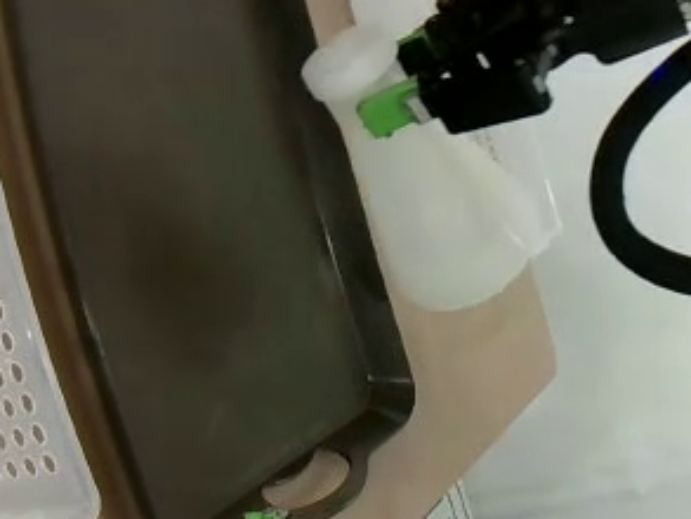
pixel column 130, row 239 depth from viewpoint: 17.8 inches
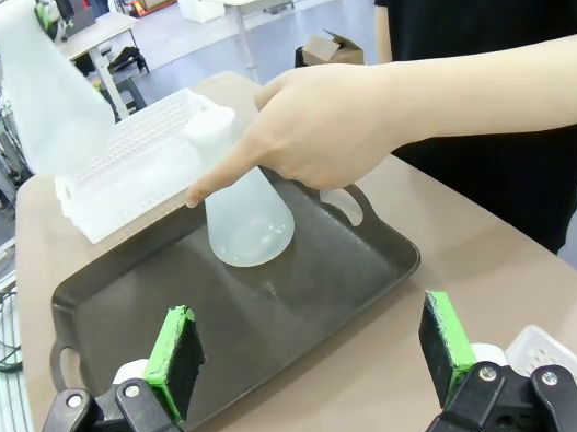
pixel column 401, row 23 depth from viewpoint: 18.4 inches
